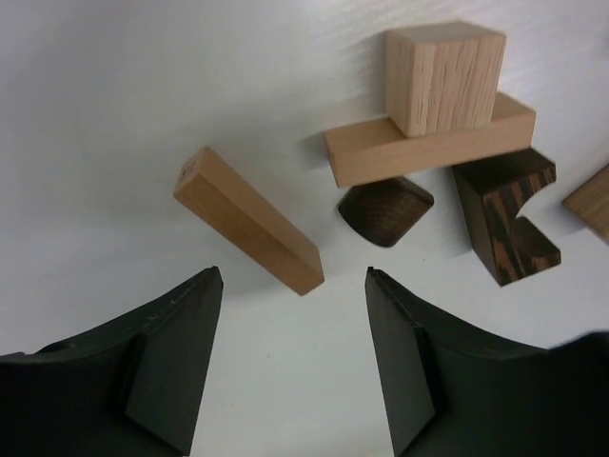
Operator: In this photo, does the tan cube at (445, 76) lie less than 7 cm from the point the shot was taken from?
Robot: No.
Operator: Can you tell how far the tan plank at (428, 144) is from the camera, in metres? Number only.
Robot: 0.133
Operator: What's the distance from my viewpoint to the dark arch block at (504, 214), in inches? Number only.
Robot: 6.0
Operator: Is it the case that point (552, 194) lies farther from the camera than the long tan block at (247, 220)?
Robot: Yes.
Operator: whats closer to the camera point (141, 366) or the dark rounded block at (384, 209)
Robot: point (141, 366)
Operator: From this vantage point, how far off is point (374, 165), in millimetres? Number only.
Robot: 136
